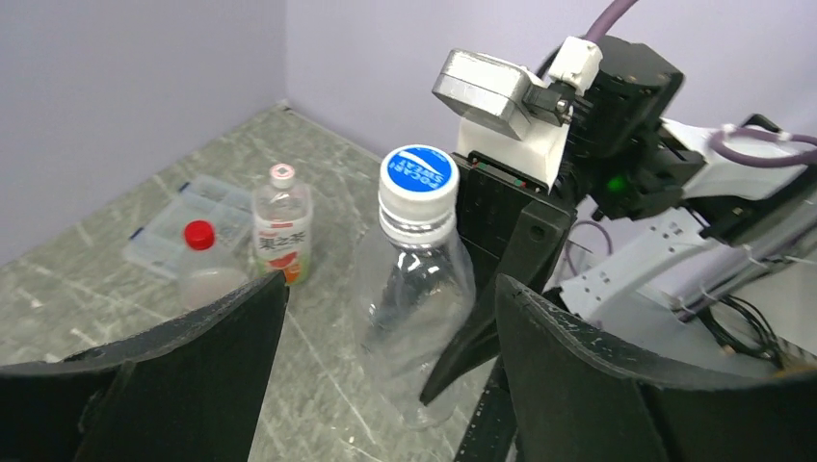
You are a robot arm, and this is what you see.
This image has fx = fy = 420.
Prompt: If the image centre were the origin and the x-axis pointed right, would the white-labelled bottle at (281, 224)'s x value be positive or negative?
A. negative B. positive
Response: A

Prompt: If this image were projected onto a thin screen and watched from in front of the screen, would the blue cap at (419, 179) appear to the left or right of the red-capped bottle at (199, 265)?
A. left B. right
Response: B

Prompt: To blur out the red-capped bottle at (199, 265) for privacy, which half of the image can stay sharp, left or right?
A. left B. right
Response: B

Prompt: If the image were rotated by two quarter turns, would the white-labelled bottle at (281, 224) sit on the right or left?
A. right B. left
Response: A

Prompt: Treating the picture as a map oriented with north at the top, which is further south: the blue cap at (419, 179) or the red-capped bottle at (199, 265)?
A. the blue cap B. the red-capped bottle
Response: B

